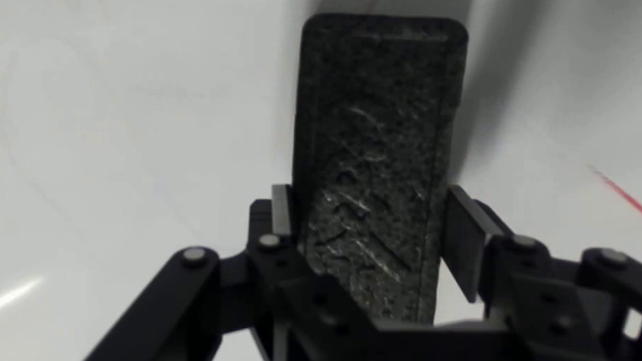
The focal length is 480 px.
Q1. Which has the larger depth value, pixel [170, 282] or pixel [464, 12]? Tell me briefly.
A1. Farther: pixel [464, 12]

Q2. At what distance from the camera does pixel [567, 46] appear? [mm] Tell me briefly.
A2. Somewhere near 183 mm.

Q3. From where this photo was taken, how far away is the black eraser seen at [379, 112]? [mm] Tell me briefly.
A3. Somewhere near 153 mm.

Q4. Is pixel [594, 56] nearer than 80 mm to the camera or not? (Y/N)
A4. N

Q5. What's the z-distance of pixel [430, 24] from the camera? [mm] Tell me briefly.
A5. Roughly 150 mm.

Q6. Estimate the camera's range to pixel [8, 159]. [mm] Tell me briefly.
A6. 222 mm, roughly.

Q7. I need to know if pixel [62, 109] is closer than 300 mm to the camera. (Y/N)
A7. Y

